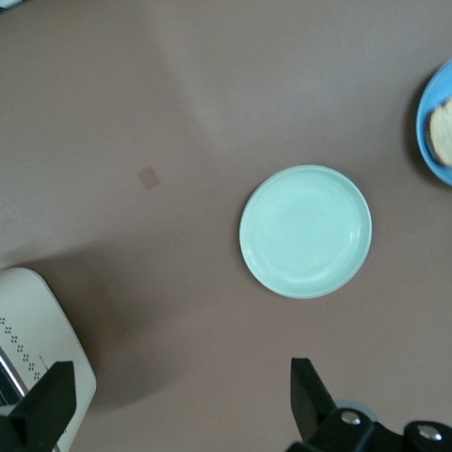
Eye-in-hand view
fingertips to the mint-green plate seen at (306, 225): 42.8 cm
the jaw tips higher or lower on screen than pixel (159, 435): higher
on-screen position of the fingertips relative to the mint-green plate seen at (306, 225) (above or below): below
